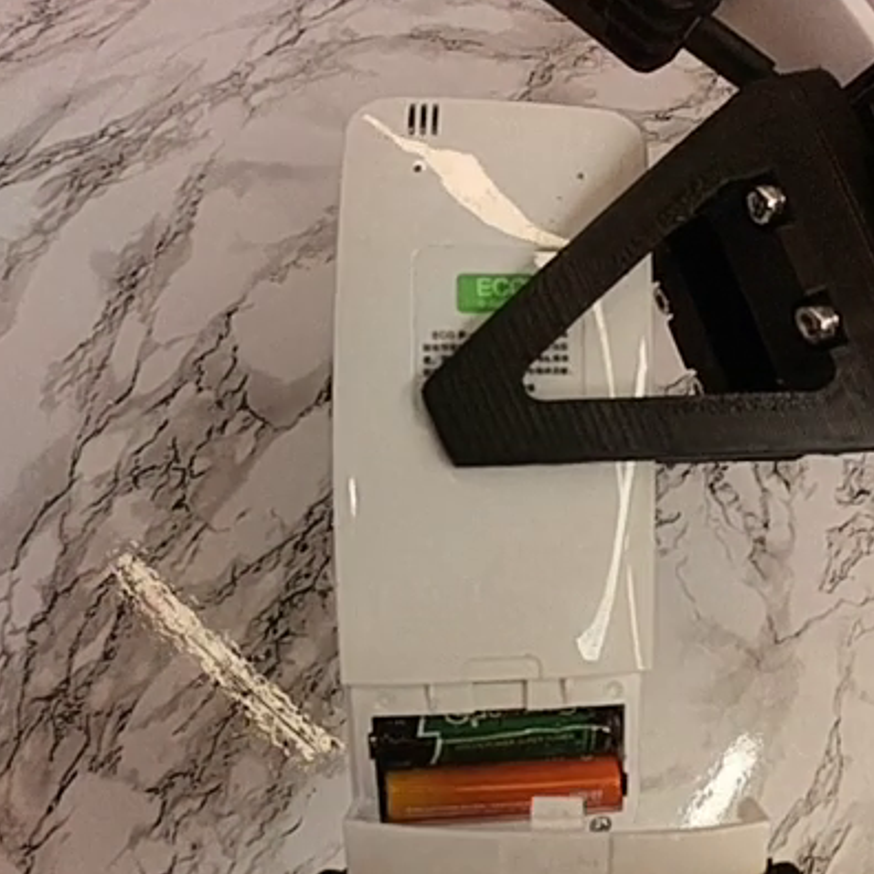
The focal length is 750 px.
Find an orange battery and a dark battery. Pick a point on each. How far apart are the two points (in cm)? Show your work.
Orange battery: at (497, 791), depth ≈ 12.6 cm
Dark battery: at (404, 742), depth ≈ 12.5 cm
Gap across the image ≈ 1.9 cm
Depth gap = 12.6 - 12.5 = 0.1 cm
Straight-line distance = √(gap across the image² + depth gap²) = √(1.9² + 0.1²) = 1.9 cm
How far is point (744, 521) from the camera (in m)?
0.279
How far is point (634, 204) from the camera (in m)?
0.111
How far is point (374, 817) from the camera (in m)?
0.124
